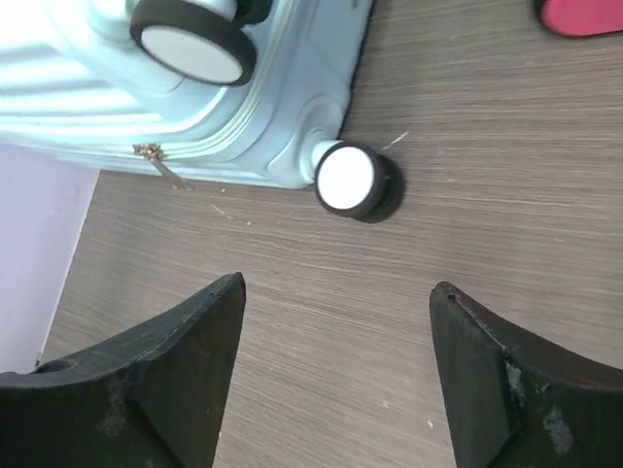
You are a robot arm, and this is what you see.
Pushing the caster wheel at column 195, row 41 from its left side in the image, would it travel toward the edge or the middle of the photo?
the middle
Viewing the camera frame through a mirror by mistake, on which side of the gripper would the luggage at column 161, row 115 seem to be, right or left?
right
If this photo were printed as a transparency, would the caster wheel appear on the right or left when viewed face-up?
left
